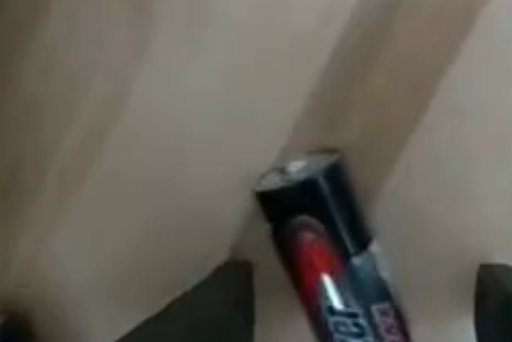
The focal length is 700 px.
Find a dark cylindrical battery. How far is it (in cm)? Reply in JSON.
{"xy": [325, 248], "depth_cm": 10.2}
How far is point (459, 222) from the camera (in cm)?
11.2
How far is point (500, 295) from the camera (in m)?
0.094
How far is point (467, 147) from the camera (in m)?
0.109
